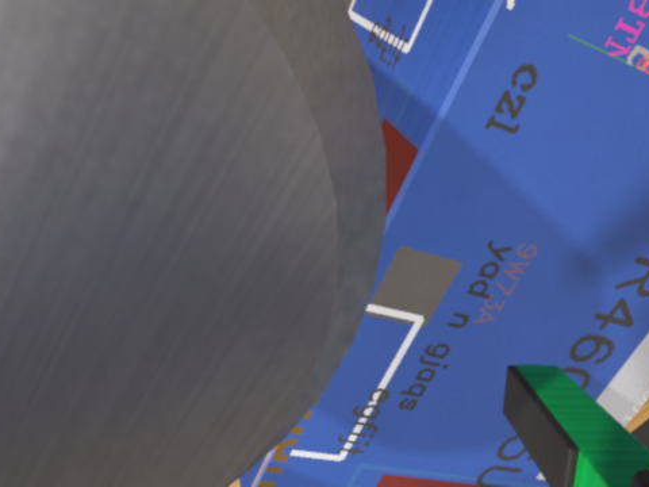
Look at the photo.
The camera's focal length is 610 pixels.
The photo places the can at 104,236 at a depth of 0.028 metres.
Measured point to point, the can at 104,236 and point 626,94 are 0.098 metres apart.
Comparing how far point 441,242 and point 358,478 are from the camera, the nearer is point 441,242.
In this image, the depth of the box at 521,229 is roughly 0.111 metres.
Seen from the camera, point 421,22 lies at a depth of 0.109 metres.
Point 418,322 has a depth from the camera of 0.116 metres.
